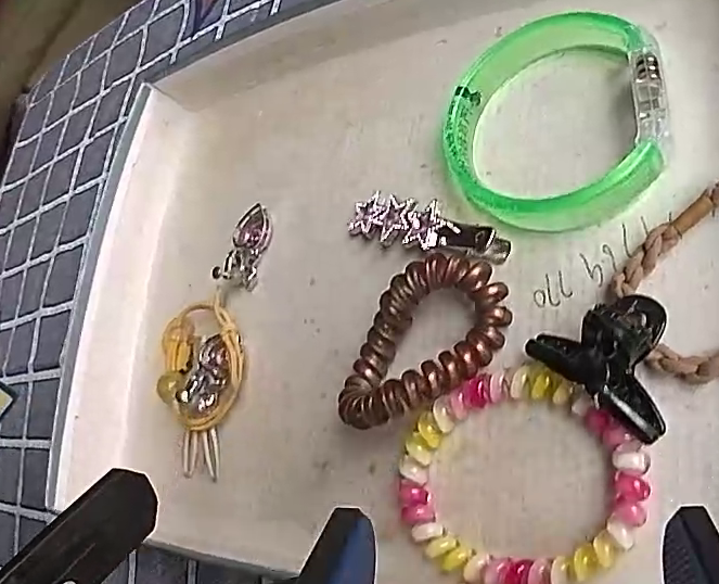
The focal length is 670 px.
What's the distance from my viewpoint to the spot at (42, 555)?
about 5.3in
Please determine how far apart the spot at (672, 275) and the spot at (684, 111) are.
about 2.1in
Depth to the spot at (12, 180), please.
about 19.3in
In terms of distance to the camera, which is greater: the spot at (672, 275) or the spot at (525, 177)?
the spot at (525, 177)
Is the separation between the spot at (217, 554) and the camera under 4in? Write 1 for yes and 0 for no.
0
